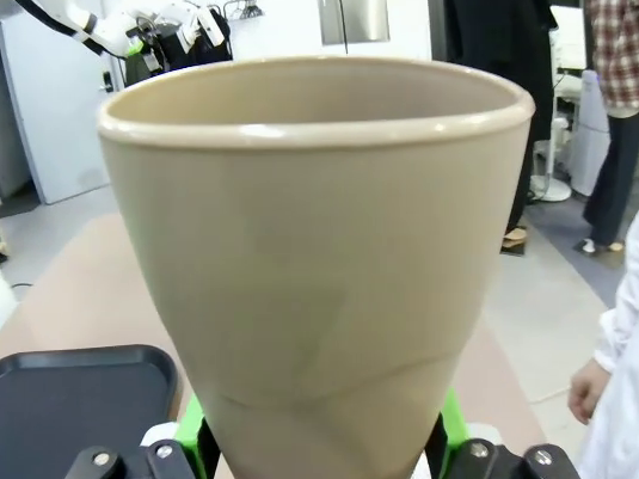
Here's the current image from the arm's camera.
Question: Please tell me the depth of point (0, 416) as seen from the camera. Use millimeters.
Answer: About 323 millimeters.

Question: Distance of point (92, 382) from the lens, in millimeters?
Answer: About 364 millimeters.

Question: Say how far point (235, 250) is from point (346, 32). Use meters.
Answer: About 3.852 meters.

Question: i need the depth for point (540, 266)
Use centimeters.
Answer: About 190.2 centimeters.

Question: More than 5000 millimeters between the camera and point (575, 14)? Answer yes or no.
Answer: No.

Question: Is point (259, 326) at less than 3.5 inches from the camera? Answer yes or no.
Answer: Yes.

